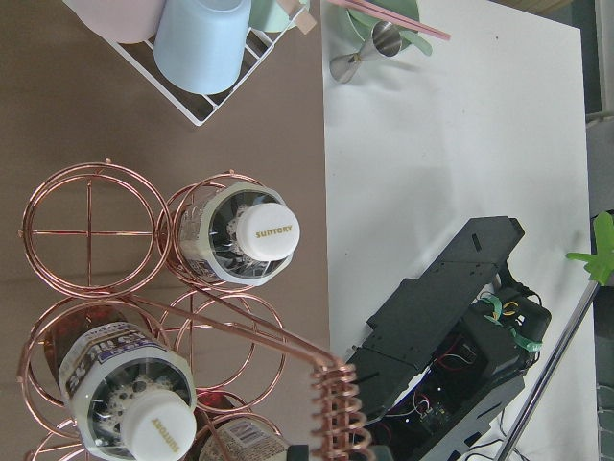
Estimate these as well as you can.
the depth at the point at <457, 203>? about 0.774 meters
the depth at the point at <577, 125>? about 0.931 meters
the depth at the point at <111, 62>? about 0.441 meters
